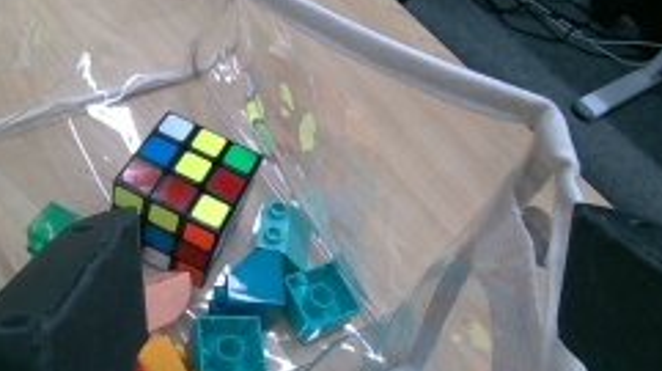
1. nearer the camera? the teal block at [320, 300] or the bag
teal block
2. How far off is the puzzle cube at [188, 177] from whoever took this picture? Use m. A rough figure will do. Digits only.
0.29
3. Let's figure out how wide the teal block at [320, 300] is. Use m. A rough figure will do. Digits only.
0.04
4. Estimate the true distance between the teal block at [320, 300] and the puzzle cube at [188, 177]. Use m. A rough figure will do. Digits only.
0.10
